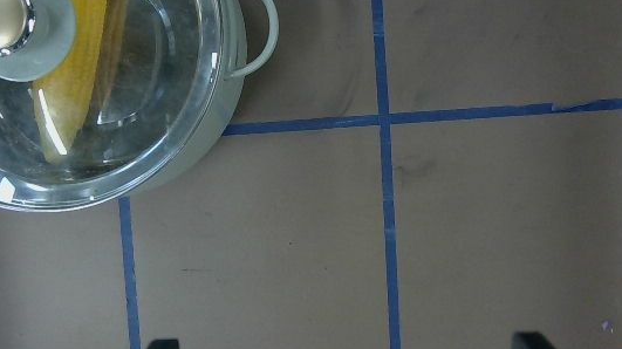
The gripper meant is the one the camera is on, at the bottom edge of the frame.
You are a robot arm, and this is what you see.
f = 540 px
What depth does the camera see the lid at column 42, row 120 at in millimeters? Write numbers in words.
four hundred fifteen millimetres
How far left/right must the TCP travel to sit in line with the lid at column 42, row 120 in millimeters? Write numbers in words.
two hundred twelve millimetres left
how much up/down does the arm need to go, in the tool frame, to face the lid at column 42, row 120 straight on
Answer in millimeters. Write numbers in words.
fifty-five millimetres up
